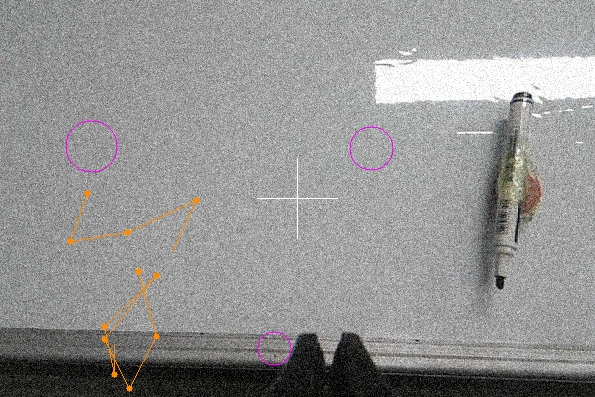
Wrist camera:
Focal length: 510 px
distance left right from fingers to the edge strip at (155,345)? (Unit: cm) 10.8 left
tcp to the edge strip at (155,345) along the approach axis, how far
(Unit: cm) 18.1
